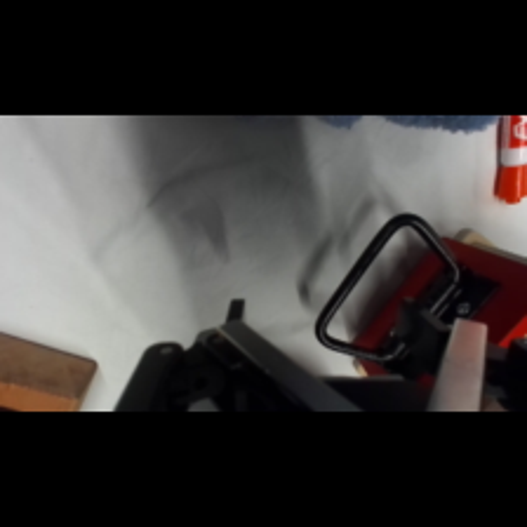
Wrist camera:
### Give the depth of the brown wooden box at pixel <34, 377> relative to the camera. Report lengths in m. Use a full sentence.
The distance between the lens and the brown wooden box at pixel <34, 377> is 0.193 m.

